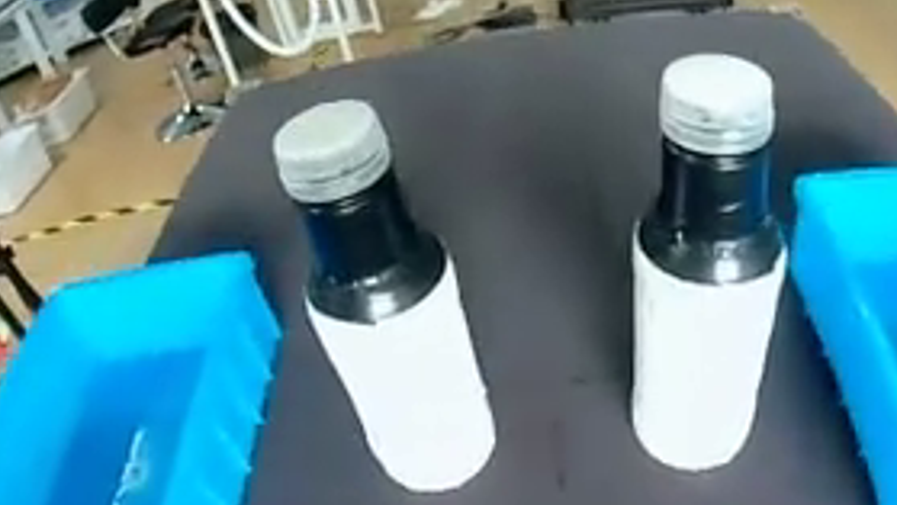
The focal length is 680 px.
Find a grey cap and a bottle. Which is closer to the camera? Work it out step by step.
Grey cap: pixel (712, 94), depth ≈ 20.4 cm
Bottle: pixel (384, 287), depth ≈ 25.2 cm
Comparison: 20.4 < 25.2
Closer: grey cap
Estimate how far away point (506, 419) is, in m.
0.372
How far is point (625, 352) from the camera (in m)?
0.390
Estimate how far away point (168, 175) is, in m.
2.212
